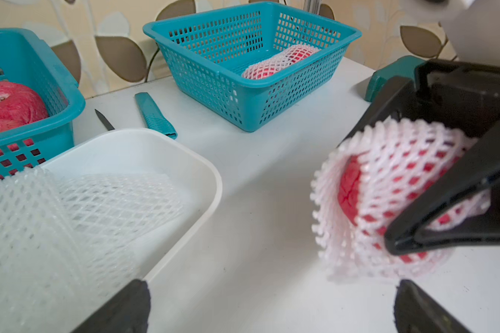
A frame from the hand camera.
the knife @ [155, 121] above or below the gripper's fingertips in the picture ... above
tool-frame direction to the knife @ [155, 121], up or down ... down
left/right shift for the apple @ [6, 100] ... left by 30.9 centimetres
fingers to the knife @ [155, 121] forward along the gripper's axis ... 29.1 centimetres
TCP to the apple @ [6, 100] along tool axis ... 22.1 centimetres
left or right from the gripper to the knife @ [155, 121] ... left
